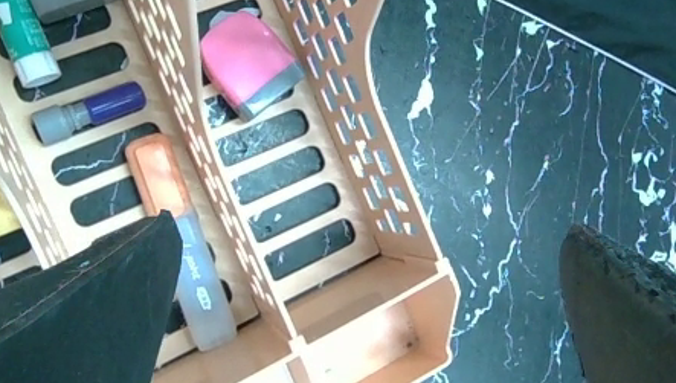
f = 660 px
Find the distance between the surface at (66, 113) and the camera. Report lengths in inches. Reply in plain English.
It's 13.6 inches away.
Say the depth of the surface at (23, 359). Report lengths in inches. Reply in plain English.
Approximately 3.5 inches.
Which one is more distant from the lens: the surface at (392, 269) or the surface at (476, 110)? Reply in plain English.
Farther: the surface at (476, 110)
depth of the surface at (423, 23)
Report lengths in inches. Reply in plain English.
Roughly 16.6 inches.
If I drew a straight line from the surface at (23, 359) to the surface at (66, 113), how long would it be in inches? Reply in plain English.
My estimate is 11.1 inches.
Estimate the camera's range to the surface at (482, 348). Report lengths in inches. Reply in plain English.
Somewhere near 17.0 inches.
Distance of the surface at (507, 241) from the lens in inches? Reply in plain English.
Roughly 17.2 inches from the viewpoint.
